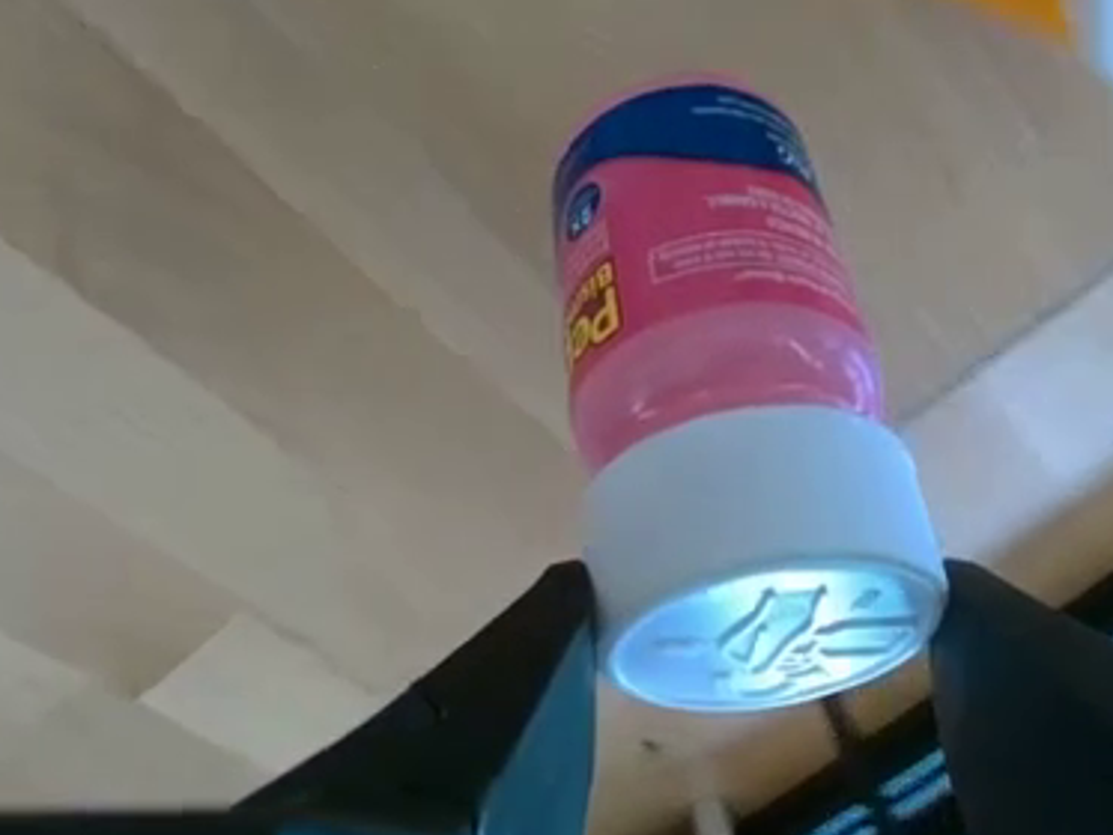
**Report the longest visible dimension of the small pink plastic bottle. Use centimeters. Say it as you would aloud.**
Seven centimetres

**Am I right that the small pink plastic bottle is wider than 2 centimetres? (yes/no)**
Yes

